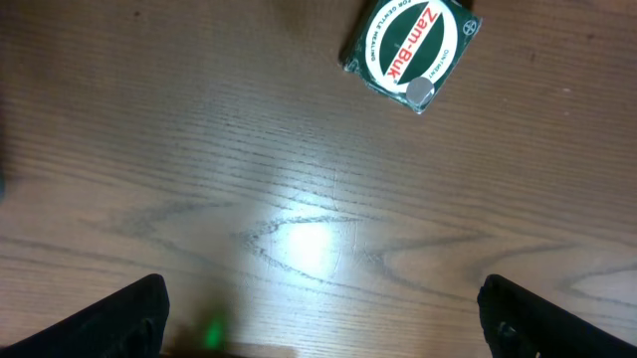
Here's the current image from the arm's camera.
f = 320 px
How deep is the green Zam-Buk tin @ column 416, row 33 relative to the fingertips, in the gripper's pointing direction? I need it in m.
0.135 m
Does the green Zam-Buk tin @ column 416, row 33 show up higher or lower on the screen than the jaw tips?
Higher
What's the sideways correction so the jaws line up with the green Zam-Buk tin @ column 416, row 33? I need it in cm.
Right 5.6 cm
